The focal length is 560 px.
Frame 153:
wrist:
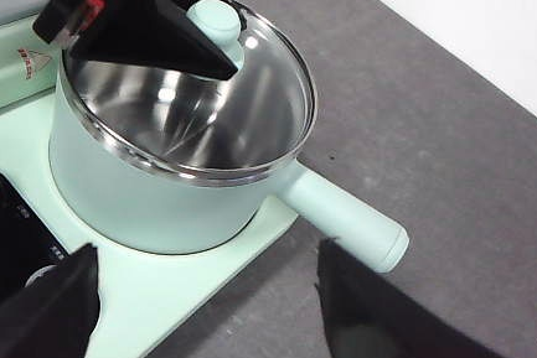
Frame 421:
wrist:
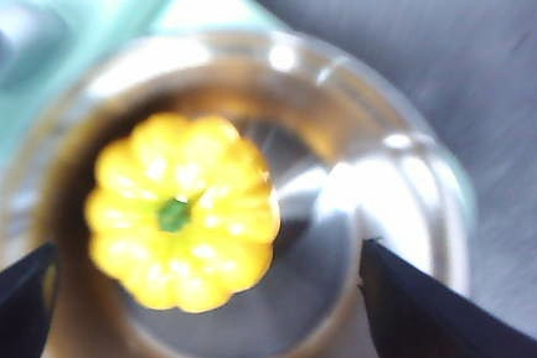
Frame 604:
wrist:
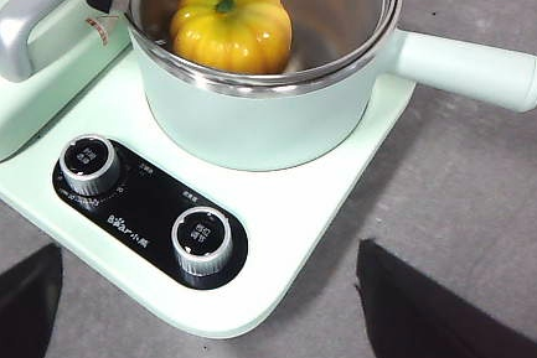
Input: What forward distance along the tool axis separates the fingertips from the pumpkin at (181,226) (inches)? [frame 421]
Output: 3.1 inches.
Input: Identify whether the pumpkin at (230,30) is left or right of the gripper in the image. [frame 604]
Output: Right.
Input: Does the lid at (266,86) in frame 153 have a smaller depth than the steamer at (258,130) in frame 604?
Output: No.
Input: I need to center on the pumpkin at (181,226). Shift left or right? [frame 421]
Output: Left.
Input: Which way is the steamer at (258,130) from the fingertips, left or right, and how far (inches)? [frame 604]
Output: Right by 1.1 inches.
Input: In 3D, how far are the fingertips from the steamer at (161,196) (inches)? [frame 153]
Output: 7.1 inches.
